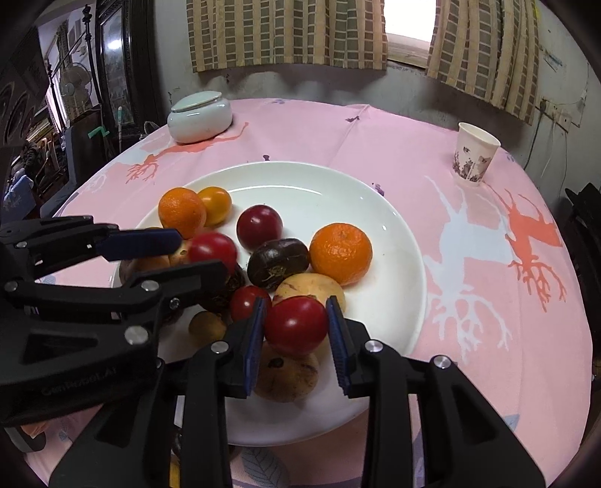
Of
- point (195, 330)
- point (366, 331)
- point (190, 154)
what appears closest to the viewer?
point (366, 331)

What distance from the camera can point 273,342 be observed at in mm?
103

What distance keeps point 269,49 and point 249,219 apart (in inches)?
39.20

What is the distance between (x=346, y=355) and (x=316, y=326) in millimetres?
28

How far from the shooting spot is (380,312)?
154 mm

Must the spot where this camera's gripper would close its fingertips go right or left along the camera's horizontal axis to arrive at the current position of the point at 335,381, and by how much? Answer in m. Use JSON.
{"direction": "right", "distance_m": 0.022}

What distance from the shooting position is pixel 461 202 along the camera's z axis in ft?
0.795

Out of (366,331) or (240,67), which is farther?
(240,67)

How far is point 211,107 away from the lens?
1.177 feet

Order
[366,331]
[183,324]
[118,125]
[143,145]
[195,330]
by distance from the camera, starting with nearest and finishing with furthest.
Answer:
[366,331] → [195,330] → [183,324] → [143,145] → [118,125]

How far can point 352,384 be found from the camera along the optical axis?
6.3cm

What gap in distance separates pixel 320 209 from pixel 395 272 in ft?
0.313

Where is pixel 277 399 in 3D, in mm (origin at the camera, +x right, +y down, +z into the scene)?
(-11, 83, 104)

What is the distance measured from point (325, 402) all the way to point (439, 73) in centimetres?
92.3

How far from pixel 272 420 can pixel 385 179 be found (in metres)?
0.284

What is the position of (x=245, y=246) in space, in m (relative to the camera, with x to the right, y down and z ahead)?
(-0.042, 0.000, 0.184)

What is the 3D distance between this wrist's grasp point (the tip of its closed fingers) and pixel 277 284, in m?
0.027

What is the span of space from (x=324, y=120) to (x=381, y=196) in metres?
0.291

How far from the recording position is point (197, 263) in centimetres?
10.4

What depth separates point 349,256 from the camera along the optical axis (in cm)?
15.0

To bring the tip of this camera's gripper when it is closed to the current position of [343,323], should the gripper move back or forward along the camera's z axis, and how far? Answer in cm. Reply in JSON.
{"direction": "back", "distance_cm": 3.6}

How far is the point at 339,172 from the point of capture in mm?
226

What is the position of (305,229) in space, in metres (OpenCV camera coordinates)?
(0.008, -0.015, 0.214)

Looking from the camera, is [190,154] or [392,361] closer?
[392,361]

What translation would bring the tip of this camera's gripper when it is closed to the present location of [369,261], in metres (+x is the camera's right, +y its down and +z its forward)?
(0.050, -0.025, 0.027)

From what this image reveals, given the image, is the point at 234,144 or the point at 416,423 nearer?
the point at 416,423

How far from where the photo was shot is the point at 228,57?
0.746m
